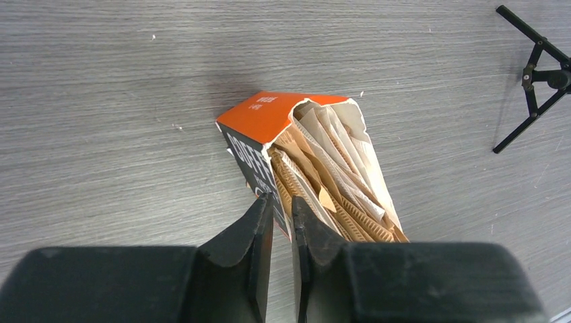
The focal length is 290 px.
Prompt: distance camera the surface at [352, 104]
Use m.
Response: Roughly 0.147m from the viewpoint.

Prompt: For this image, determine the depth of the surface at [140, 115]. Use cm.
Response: 23.3cm or so.

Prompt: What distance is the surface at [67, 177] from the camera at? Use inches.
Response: The surface at [67, 177] sits about 8.8in away.

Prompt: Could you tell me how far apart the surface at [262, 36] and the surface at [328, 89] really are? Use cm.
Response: That's roughly 8.3cm.

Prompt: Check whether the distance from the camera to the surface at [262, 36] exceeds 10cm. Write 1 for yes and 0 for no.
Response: 1

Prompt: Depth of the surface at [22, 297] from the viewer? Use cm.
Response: 3.0cm or so.

